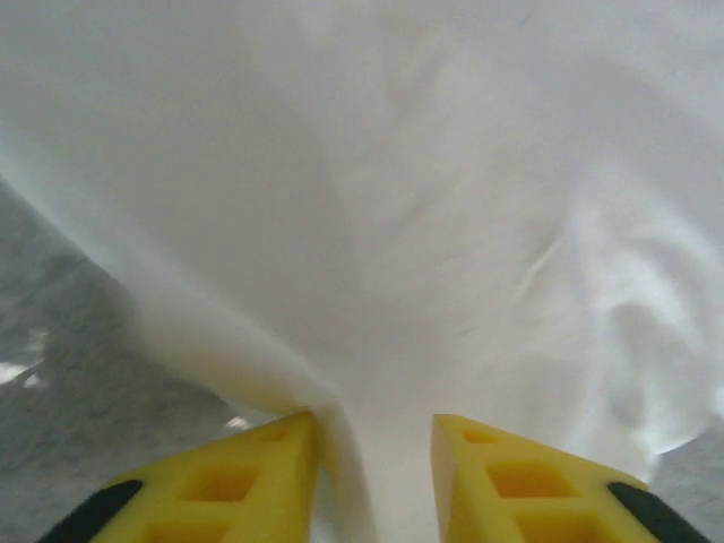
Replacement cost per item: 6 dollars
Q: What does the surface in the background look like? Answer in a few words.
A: Grey with some shiny spots
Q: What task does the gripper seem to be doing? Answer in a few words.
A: Handling a piece of fabric
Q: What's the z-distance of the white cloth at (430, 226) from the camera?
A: 11.3 cm.
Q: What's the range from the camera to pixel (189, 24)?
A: 8.5 cm.
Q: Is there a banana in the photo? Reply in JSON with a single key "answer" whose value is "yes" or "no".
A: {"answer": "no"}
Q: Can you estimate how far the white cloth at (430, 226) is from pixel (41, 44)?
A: 8.6 cm.
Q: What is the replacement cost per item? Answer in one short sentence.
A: The replacement cost is 6 dollars per item.
